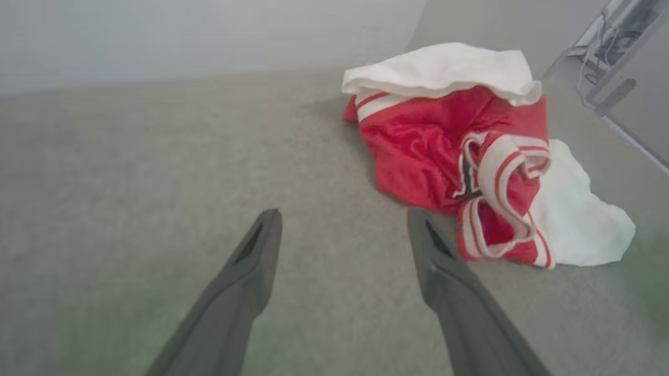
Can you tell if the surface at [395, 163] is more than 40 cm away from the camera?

no

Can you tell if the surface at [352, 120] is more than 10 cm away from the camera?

yes

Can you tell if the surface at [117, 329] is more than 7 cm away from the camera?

yes

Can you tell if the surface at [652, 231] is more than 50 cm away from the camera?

no

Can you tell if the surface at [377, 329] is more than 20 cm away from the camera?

no

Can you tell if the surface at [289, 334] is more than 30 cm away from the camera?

no

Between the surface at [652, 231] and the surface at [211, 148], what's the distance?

39 cm

